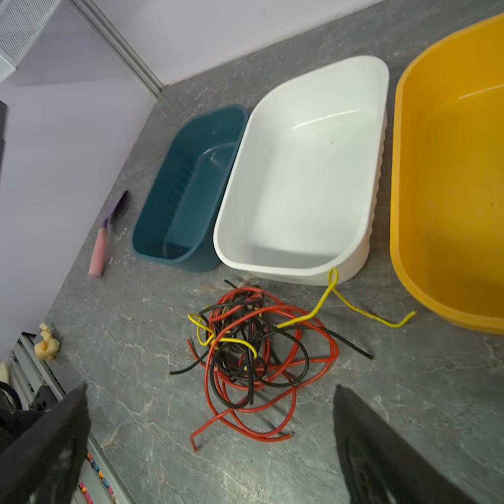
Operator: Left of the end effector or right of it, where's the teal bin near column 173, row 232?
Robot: Left.
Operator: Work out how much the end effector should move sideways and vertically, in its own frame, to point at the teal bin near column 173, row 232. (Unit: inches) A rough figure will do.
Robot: Left 2 inches / down 5 inches.
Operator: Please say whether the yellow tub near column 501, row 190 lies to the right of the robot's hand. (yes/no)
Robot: Yes.
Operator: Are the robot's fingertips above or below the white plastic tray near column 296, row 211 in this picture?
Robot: Below.
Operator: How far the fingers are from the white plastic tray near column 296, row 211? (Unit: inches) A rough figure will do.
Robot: 11 inches.
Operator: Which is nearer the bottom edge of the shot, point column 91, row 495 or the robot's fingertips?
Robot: Point column 91, row 495.
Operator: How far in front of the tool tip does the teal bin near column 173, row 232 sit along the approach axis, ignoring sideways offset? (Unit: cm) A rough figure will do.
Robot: 38 centimeters.
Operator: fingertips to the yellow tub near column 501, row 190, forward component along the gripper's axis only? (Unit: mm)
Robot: 164 millimeters.
